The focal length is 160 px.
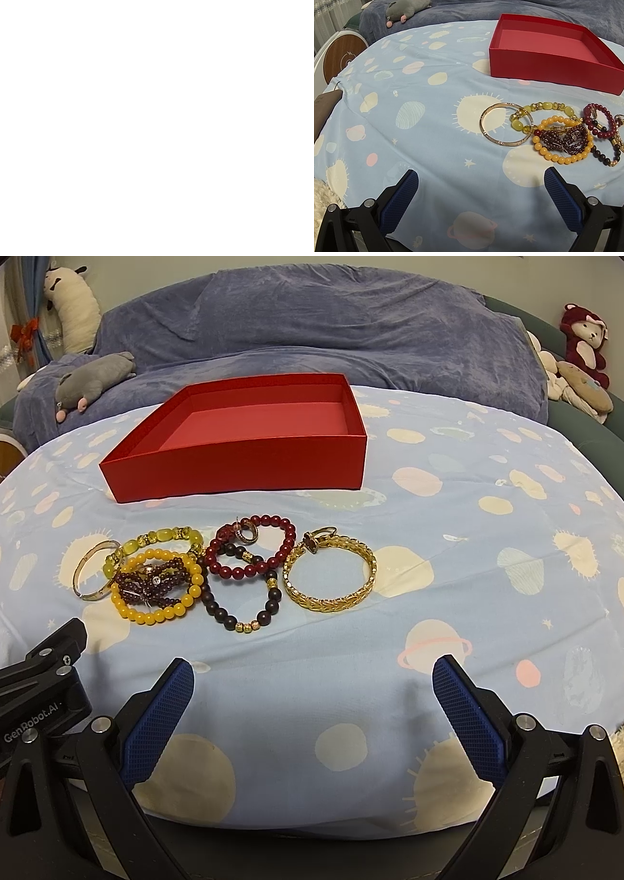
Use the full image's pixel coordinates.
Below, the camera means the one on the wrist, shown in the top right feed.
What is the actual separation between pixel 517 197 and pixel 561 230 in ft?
0.174

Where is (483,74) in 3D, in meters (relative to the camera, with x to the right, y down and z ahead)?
(0.022, -0.080, 0.232)

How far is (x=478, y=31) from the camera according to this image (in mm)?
371

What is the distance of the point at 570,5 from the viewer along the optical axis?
0.735 meters

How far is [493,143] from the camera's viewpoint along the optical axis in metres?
0.159

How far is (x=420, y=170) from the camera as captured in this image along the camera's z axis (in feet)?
0.495

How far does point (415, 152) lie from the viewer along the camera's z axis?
0.542 feet

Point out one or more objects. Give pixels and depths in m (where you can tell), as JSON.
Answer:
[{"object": "red bead bracelet", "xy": [603, 133]}, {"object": "thin gold bangle", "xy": [487, 133]}, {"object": "dark purple bead string", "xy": [563, 145]}, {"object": "black bead bracelet", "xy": [603, 157]}, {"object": "cloth-covered table", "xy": [404, 86], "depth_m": 0.246}, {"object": "orange bead bracelet", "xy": [558, 158]}]

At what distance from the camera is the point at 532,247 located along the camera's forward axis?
90 millimetres

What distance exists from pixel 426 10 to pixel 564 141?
127.6cm

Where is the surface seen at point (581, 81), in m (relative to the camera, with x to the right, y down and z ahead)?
(0.170, -0.067, 0.185)

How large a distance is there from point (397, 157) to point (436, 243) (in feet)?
0.340

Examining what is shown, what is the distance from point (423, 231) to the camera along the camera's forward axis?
11.1 centimetres

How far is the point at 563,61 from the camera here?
0.170 m

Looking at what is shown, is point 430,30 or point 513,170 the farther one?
point 430,30

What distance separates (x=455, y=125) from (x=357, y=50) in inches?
47.47

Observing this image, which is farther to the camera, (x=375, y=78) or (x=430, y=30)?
(x=430, y=30)

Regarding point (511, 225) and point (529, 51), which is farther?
point (529, 51)
